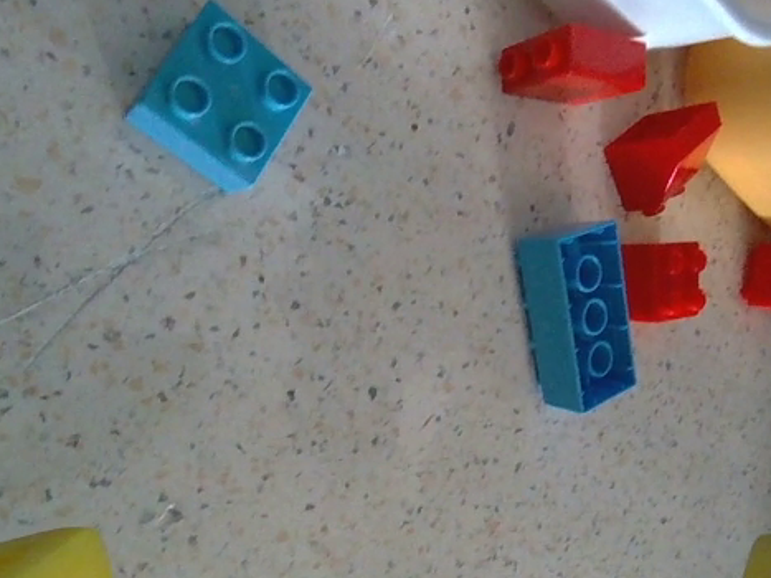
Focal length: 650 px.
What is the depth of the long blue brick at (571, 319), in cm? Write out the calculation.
Physical size ≈ 3.8 cm
Edge pixels: (527, 326), (628, 312)
Size in the image = sqrt((628 - 527)^2 + (326 - 312)^2) = 102 px
Depth = focal length * physical size / size in the image = 650 * 3.8 / 102 = 24.2 cm
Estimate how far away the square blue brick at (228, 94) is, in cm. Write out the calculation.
Physical size ≈ 3.4 cm
Edge pixels: (182, 159), (264, 45)
Size in the image = sqrt((264 - 182)^2 + (159 - 45)^2) = 140 px
Depth = focal length * physical size / size in the image = 650 * 3.4 / 140 = 15.8 cm
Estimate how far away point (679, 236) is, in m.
0.289
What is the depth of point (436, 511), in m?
0.224
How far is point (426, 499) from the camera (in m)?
0.221
